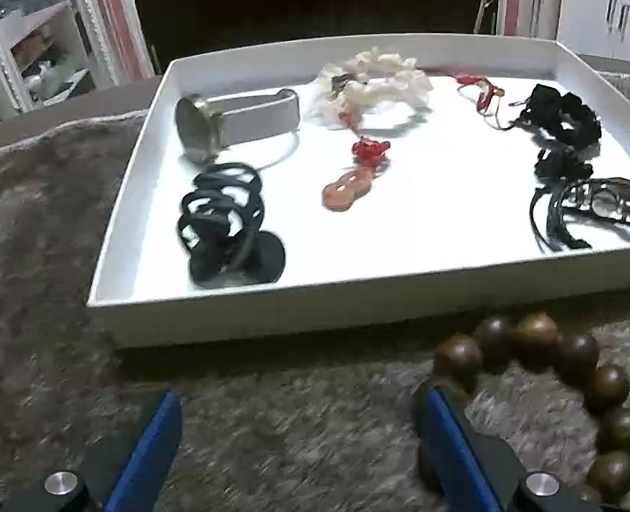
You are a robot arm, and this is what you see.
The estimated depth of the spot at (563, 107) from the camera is 27.7 centimetres.
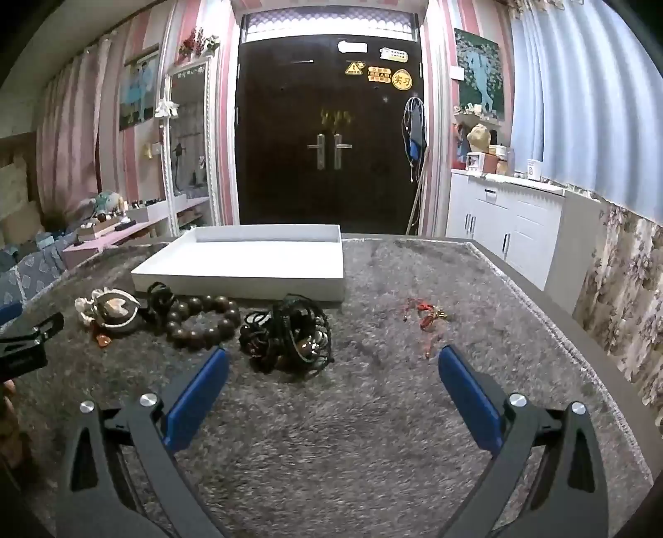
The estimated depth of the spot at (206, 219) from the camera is 227.0 centimetres.
